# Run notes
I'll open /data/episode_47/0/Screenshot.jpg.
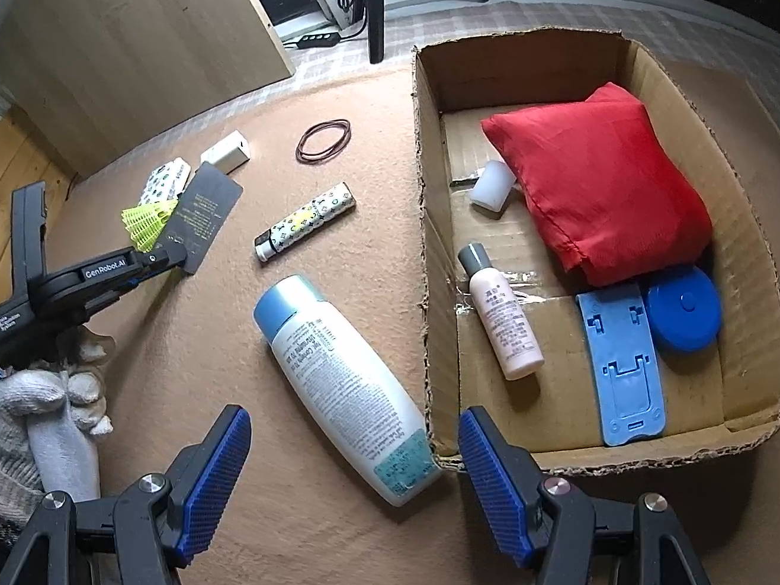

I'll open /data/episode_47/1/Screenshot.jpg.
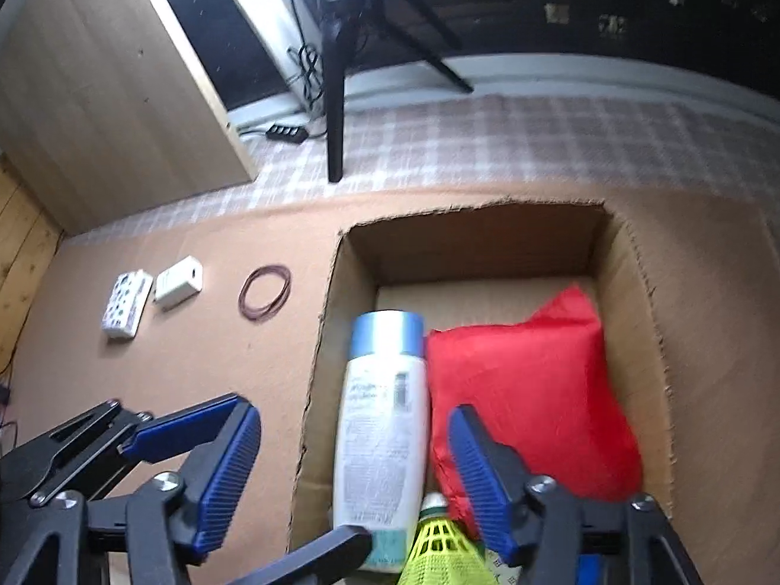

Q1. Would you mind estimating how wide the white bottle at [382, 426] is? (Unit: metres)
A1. ~0.047 m

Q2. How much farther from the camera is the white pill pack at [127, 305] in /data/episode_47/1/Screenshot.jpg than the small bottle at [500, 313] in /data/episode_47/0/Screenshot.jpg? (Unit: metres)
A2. 0.187 m

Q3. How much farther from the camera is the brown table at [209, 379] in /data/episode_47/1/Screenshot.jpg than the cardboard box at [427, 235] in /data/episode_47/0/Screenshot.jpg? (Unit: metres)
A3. 0.142 m

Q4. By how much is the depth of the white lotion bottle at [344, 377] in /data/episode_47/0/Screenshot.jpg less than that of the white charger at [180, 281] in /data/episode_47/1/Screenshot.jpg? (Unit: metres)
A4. 0.149 m

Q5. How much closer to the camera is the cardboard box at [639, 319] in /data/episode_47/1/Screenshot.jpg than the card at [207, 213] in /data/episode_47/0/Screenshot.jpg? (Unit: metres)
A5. 0.161 m

